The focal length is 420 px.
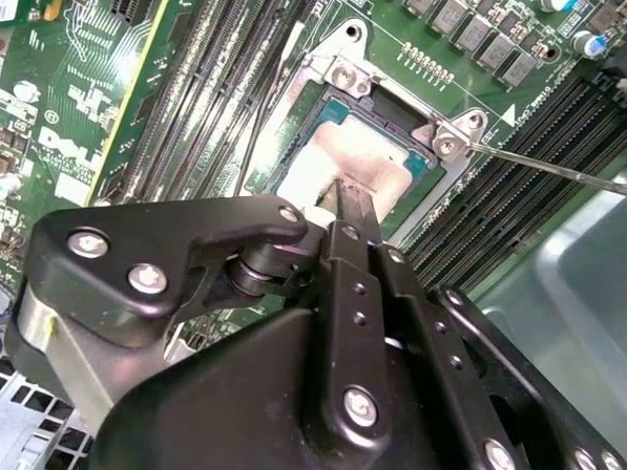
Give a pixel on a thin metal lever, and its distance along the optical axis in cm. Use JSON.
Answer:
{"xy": [568, 172], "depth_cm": 11.3}

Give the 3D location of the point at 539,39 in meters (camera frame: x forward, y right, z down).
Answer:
(0.141, 0.077, -0.067)

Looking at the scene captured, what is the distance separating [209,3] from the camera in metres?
0.138

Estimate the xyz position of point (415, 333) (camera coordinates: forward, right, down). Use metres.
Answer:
(0.095, 0.023, 0.022)

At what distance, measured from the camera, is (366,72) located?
0.485ft

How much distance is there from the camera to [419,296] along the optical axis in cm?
11.4

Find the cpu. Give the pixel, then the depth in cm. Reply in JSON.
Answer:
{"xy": [342, 154], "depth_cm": 15.8}

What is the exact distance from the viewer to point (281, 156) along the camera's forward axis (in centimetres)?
16.6

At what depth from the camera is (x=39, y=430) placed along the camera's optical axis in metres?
0.228

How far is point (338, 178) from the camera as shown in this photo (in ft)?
0.535

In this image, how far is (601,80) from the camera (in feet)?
0.443

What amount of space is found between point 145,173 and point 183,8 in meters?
0.068

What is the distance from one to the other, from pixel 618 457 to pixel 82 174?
199mm

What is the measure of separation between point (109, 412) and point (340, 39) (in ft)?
0.432

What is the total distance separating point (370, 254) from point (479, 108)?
0.241ft

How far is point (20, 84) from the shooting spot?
15.5 cm

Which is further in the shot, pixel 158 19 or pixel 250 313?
pixel 250 313

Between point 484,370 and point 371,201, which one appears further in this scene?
point 371,201
